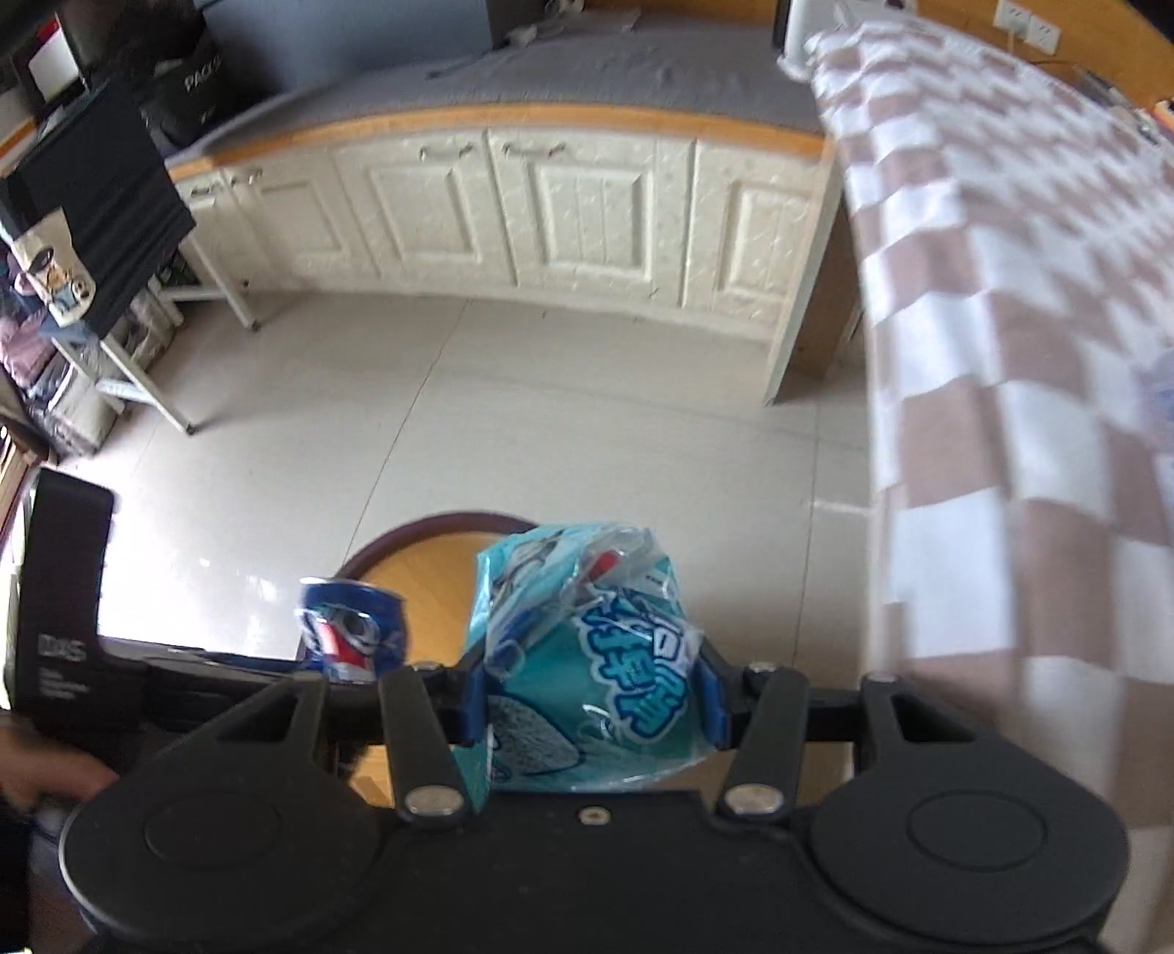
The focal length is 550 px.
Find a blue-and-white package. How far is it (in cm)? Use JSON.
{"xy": [593, 647], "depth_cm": 11.4}
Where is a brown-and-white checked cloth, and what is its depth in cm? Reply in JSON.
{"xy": [1012, 220], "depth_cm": 15.7}
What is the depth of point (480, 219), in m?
0.92
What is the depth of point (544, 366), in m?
1.06
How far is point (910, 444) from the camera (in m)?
0.14
